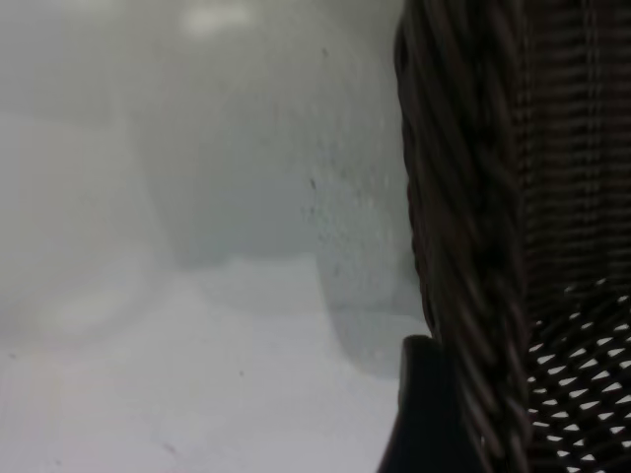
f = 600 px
The 3D distance between the spot at (590, 69) and the spot at (230, 403) comes to seventeen centimetres.
As the crow flies, the spot at (238, 79) to the spot at (386, 400) is fourteen centimetres.
Weighing the spot at (590, 69) against the spot at (24, 97) for camera distance, the nearer is the spot at (24, 97).
Between the spot at (238, 79) and the spot at (230, 403), the one lying at greater depth is the spot at (230, 403).
